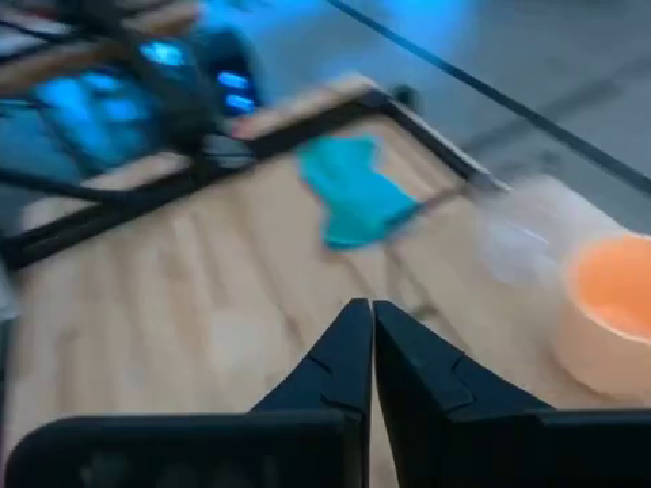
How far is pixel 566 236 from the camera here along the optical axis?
16.34 inches

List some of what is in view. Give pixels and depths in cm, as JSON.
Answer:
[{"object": "orange mug", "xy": [639, 319], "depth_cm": 30.7}]

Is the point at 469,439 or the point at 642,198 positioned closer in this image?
the point at 469,439

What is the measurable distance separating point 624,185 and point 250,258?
170.1 cm

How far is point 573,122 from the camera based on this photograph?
2.048 m

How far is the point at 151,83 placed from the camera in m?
0.728

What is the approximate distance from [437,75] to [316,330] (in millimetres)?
2350

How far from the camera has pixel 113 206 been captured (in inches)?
31.54

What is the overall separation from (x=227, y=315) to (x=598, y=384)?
45.4 cm

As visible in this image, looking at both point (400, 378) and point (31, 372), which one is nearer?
point (400, 378)

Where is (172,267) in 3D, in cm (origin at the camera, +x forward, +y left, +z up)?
(70.2, 23.9, -3.7)

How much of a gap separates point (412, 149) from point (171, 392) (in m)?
0.545

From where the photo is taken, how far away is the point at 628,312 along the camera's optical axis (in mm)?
317

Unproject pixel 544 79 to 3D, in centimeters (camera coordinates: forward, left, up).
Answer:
(233.7, -118.2, 88.9)

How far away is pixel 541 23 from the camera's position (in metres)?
2.768

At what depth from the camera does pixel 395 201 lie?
687mm

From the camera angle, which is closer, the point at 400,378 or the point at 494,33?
the point at 400,378

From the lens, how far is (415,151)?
78.0cm
